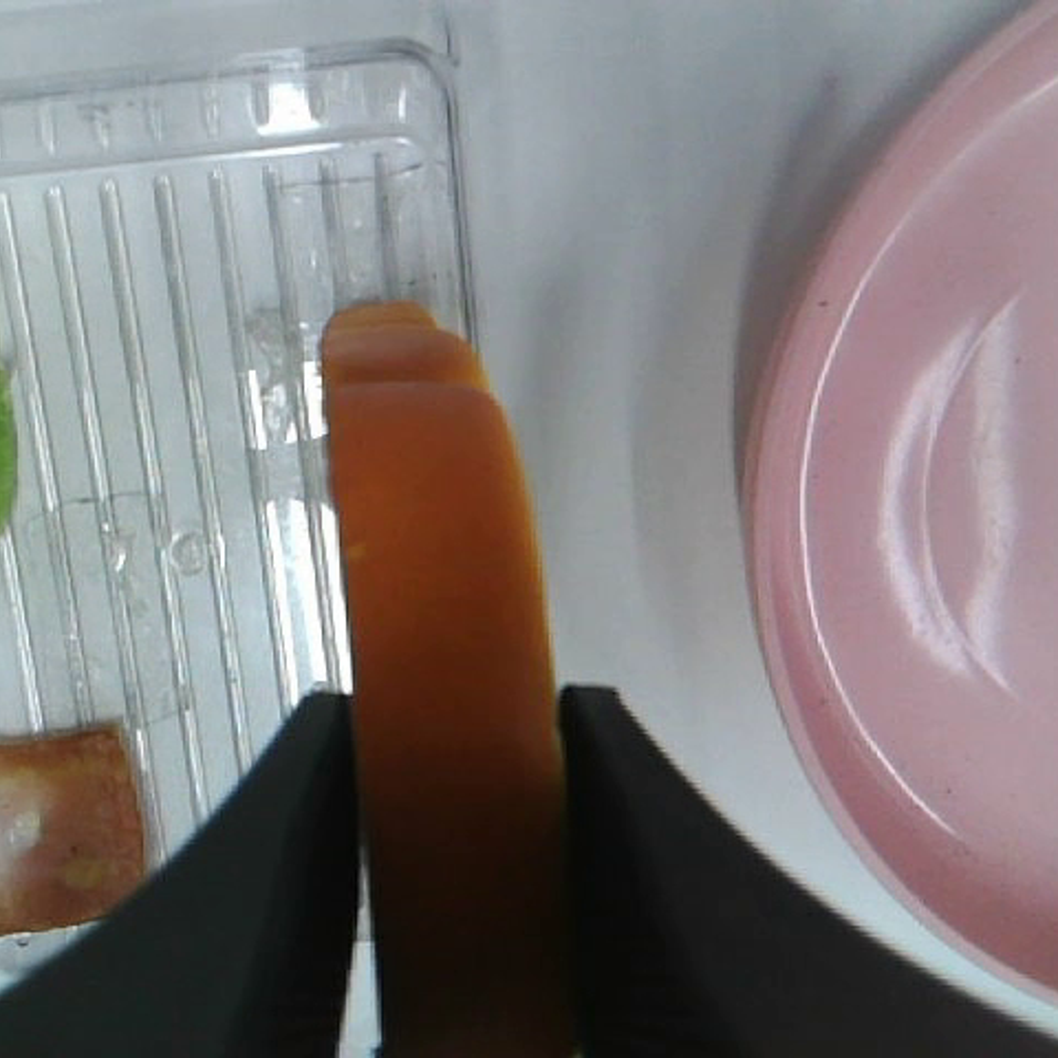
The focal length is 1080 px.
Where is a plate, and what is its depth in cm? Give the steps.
Position in the image: (951, 494)
Edges: (952, 73), (952, 942)
Apparent size = 942 - 73 = 869 px
Physical size ≈ 16.5 cm
Depth = focal length * physical size / apparent size = 1080 * 16.5 / 869 = 20.5 cm
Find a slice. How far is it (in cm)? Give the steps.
Position in the image: (457, 710)
Edges: (355, 693), (552, 675)
Apparent size = sqrt((552 - 355)^2 + (693 - 675)^2) = 198 px
Physical size ≈ 1.7 cm
Depth = focal length * physical size / apparent size = 1080 * 1.7 / 198 = 9.3 cm
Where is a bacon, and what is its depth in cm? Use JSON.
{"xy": [16, 836], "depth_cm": 23.7}
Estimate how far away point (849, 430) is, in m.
0.216
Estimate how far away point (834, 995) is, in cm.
6.5
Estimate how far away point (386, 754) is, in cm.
9.2
